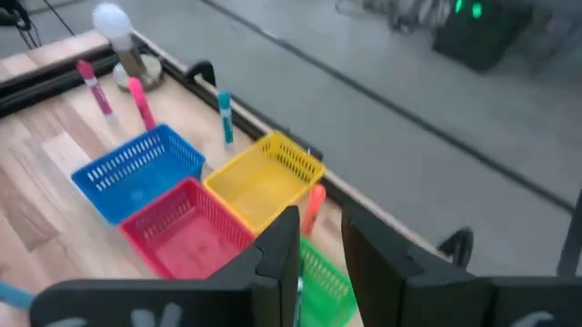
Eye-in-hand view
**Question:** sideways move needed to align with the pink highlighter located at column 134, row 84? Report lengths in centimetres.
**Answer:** 25.1 left

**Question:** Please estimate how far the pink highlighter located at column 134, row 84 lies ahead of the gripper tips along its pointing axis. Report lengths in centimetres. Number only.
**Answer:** 36.3

